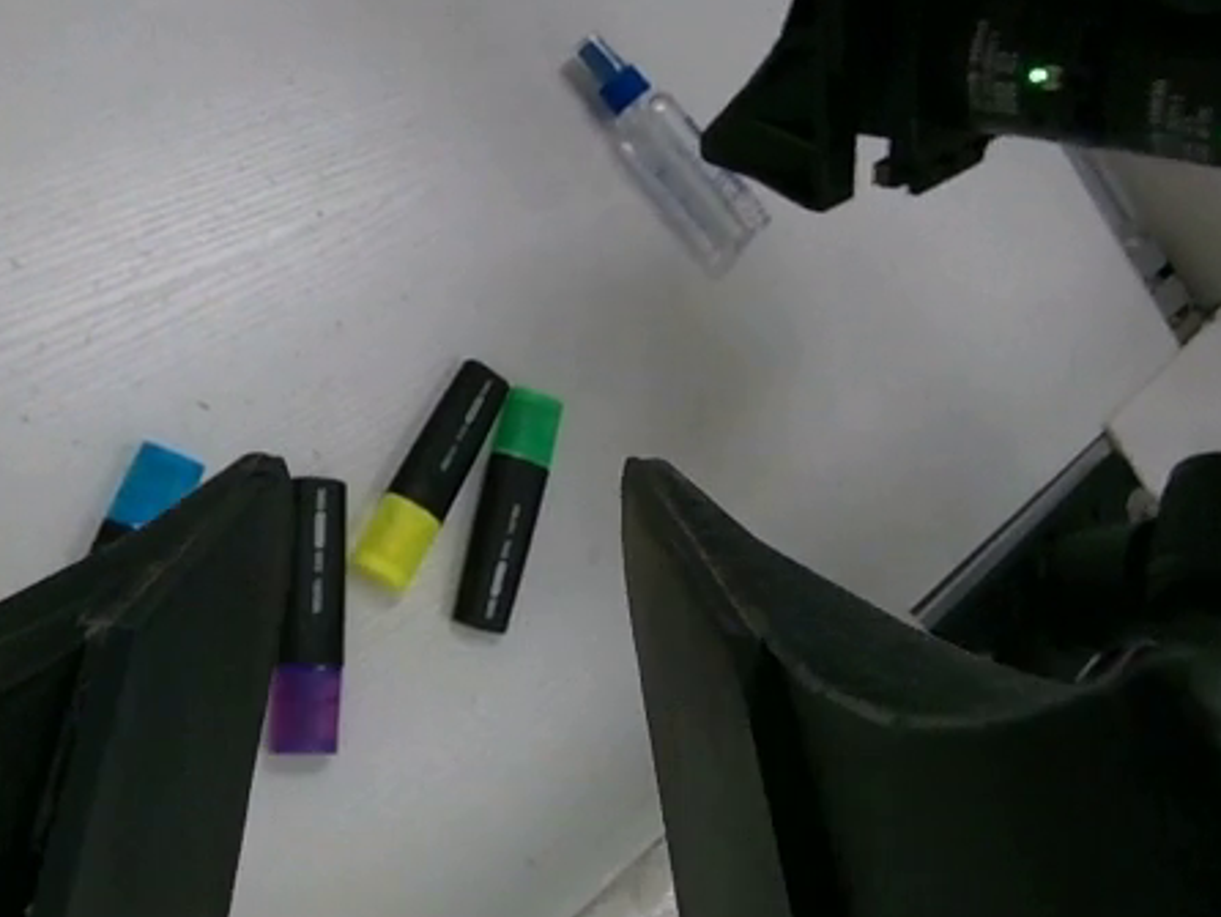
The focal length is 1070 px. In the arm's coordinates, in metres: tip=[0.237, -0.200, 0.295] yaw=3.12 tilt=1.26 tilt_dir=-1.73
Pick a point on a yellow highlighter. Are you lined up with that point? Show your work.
Yellow highlighter: pixel (428, 480)
Where the gripper would land if lowered vertically: (179, 641)
Offset right in the picture ~ 0.092 m
Offset up in the picture ~ 0.066 m
Picture right, in the arm's axes = (cos(yaw), sin(yaw)) = (cos(3.12), sin(3.12)) = (-1.000, 0.022)
Picture up, in the arm's axes = (-sin(yaw), cos(yaw)) = (-0.022, -1.000)
Move = offset right * picture right + offset up * picture up = 0.092 * (-1.000, 0.022) + 0.066 * (-0.022, -1.000) = (-0.093, -0.064) m
Goal = tip + move = (0.237, -0.200) + (-0.093, -0.064) = (0.144, -0.264) m
Length of the move = sqrt((-0.093)**2 + (-0.064)**2) = 0.113 m
Lined up (within 0.02 m)? 0.113 >= 0.02, so no
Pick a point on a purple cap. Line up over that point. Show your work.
Purple cap: pixel (307, 688)
Where the gripper would land if lowered vertically: (179, 641)
Offset right in the picture ~ 0.046 m
Offset up in the picture ~ -0.017 m
Picture right, in the arm's axes = (cos(yaw), sin(yaw)) = (cos(3.12), sin(3.12)) = (-1.000, 0.022)
Picture up, in the arm's axes = (-sin(yaw), cos(yaw)) = (-0.022, -1.000)
Move = offset right * picture right + offset up * picture up = 0.046 * (-1.000, 0.022) + (-0.017) * (-0.022, -1.000) = (-0.046, 0.018) m
Goal = tip + move = (0.237, -0.200) + (-0.046, 0.018) = (0.191, -0.182) m
Length of the move = sqrt((-0.046)**2 + 0.018**2) = 0.049 m
Lined up to begin with (within 0.02 m)? 0.049 >= 0.02, so no
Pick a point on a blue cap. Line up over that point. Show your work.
Blue cap: pixel (617, 78)
Where the gripper would land if lowered vertically: (179, 641)
Offset right in the picture ~ 0.182 m
Offset up in the picture ~ 0.273 m
Picture right, in the arm's axes = (cos(yaw), sin(yaw)) = (cos(3.12), sin(3.12)) = (-1.000, 0.022)
Picture up, in the arm's axes = (-sin(yaw), cos(yaw)) = (-0.022, -1.000)
Move = offset right * picture right + offset up * picture up = 0.182 * (-1.000, 0.022) + 0.273 * (-0.022, -1.000) = (-0.188, -0.269) m
Goal = tip + move = (0.237, -0.200) + (-0.188, -0.269) = (0.049, -0.469) m
Length of the move = sqrt((-0.188)**2 + (-0.269)**2) = 0.328 m
Lined up to begin with (within 0.02 m)? 0.328 >= 0.02, so no
